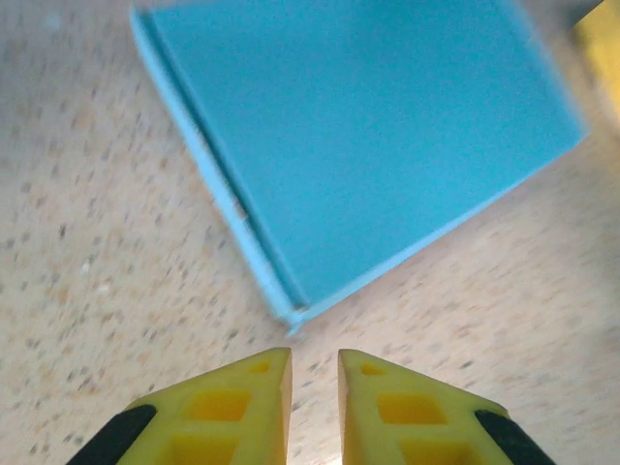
the spot at <499, 24> distance from viewpoint = 21 centimetres
sensor-to-spot at <568, 156> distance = 25 centimetres
the spot at <434, 170> to the spot at <147, 323> depth separation = 2 centimetres
depth at the spot at <312, 29> = 17 centimetres
direct distance the spot at <510, 65>–the spot at <568, 156> = 8 centimetres
estimated depth of the spot at <537, 343> = 20 centimetres
